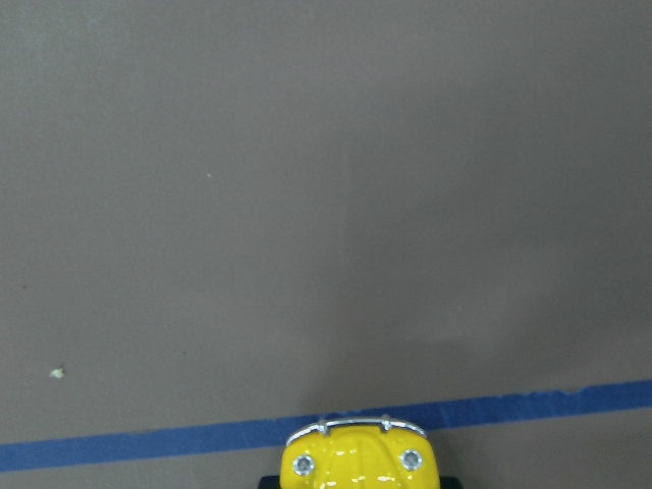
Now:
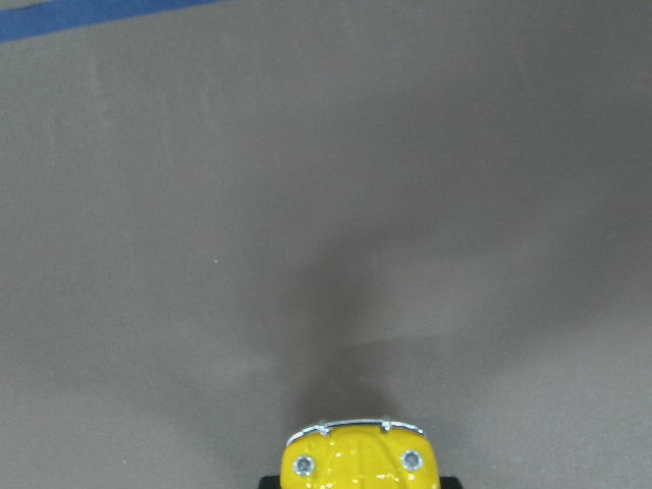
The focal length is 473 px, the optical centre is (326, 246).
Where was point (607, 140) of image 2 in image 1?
out of view
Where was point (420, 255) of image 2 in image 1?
out of view
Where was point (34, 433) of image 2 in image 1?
out of view
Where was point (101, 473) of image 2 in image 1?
out of view
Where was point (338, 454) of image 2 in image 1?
moved
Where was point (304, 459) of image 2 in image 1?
moved
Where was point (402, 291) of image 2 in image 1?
out of view
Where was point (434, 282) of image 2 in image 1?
out of view
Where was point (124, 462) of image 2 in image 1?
out of view
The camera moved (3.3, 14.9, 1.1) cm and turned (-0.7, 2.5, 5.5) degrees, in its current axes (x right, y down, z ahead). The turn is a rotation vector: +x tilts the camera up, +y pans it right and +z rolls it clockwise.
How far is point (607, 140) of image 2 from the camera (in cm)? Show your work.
In image 1: out of view, so can't triangulate
Estimated depth: about 17.0 cm
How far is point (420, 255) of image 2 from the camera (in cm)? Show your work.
In image 1: out of view, so can't triangulate
Estimated depth: about 16.9 cm
